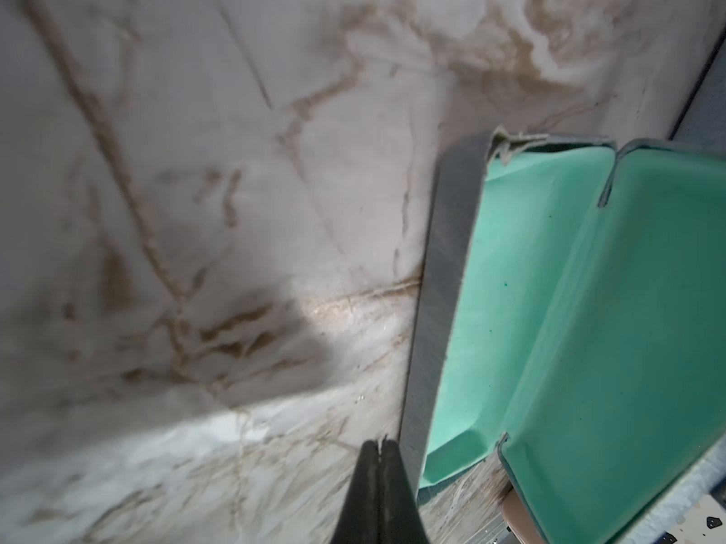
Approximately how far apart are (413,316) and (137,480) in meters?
0.085

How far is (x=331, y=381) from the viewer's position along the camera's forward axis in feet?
0.321

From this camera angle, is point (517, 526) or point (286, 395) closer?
point (286, 395)

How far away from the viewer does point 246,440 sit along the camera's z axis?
0.090m

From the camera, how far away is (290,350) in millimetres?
84

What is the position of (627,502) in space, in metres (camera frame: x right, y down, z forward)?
(0.108, 0.088, 0.115)

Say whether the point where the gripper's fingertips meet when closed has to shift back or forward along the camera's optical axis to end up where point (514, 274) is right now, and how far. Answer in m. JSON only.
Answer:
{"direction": "forward", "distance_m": 0.023}

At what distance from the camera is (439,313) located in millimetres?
94

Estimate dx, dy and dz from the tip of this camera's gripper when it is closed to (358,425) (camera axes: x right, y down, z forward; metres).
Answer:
(-0.008, 0.002, 0.023)

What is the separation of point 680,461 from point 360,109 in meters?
0.152

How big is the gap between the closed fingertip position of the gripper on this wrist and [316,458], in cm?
3.2

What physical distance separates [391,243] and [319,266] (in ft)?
0.070

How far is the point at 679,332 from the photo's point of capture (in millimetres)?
99

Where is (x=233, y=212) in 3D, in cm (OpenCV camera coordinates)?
(-2.5, -1.1, 6.2)

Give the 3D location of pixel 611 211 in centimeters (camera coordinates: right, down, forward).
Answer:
(9.6, -2.2, 11.3)

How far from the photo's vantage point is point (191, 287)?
64 millimetres

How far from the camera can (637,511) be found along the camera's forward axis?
0.111 metres

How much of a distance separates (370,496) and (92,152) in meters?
0.080

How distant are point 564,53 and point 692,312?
0.089 meters

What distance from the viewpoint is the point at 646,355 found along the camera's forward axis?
0.108 m

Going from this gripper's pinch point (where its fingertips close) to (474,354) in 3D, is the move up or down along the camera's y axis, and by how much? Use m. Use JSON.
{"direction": "up", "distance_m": 0.020}

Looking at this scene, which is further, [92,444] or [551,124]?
[551,124]

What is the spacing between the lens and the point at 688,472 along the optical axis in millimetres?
98

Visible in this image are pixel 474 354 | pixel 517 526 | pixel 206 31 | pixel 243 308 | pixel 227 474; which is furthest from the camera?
pixel 517 526

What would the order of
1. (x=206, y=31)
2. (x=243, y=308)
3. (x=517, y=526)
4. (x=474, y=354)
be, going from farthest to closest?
1. (x=517, y=526)
2. (x=474, y=354)
3. (x=243, y=308)
4. (x=206, y=31)

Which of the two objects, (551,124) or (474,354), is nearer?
(551,124)
